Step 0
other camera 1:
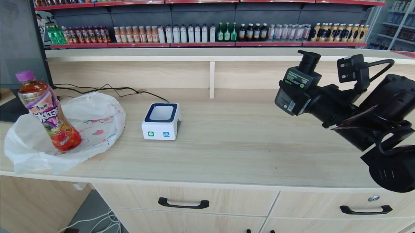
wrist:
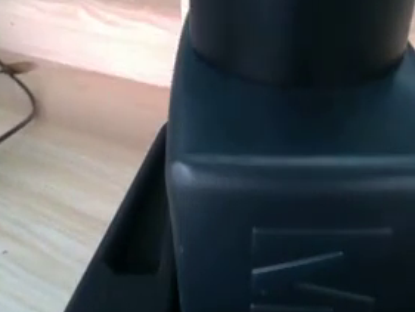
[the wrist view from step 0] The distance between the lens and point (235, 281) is 0.068 meters.
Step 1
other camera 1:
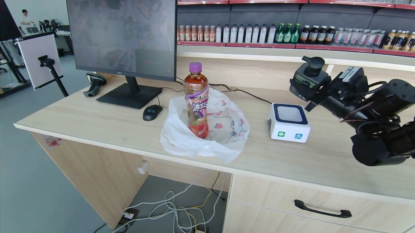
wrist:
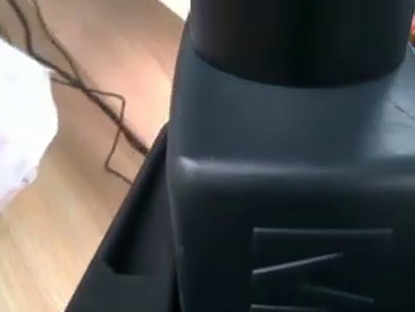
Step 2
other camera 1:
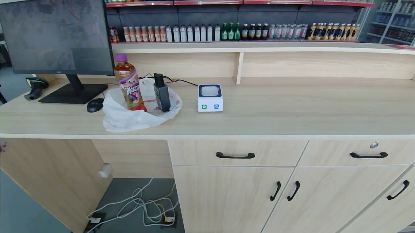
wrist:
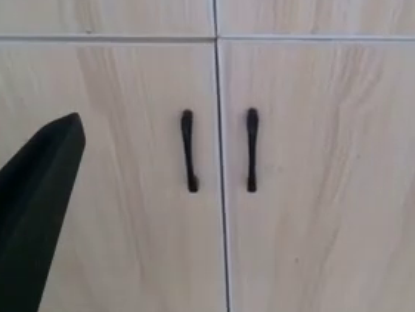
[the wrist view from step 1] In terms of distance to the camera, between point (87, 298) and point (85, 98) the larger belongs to point (85, 98).
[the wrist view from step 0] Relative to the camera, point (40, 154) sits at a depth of 0.477 meters.
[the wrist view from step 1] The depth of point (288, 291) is 0.066 meters.
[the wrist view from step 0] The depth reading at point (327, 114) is 0.065 meters.
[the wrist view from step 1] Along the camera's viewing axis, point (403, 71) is 0.069 meters out.
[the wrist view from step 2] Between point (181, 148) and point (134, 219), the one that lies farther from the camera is point (134, 219).
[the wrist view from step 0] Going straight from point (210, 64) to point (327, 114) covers 0.020 meters.
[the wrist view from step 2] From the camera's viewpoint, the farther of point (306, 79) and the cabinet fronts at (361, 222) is the cabinet fronts at (361, 222).
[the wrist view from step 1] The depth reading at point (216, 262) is 0.063 meters.
